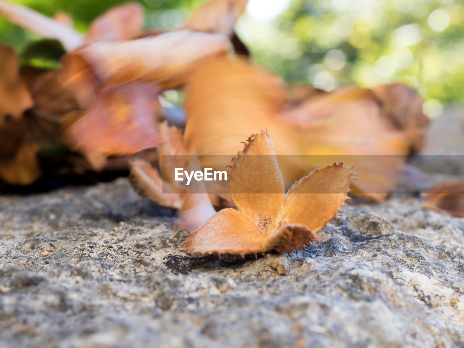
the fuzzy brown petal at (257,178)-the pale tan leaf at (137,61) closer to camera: the fuzzy brown petal
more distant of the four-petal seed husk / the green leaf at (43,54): the green leaf
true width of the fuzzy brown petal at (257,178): 1.2cm
